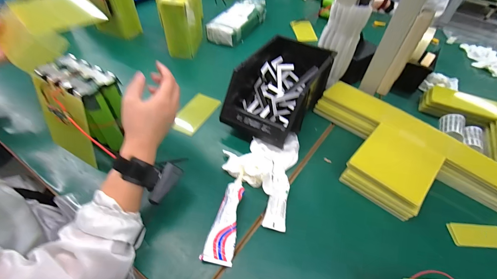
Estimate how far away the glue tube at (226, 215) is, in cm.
41.1
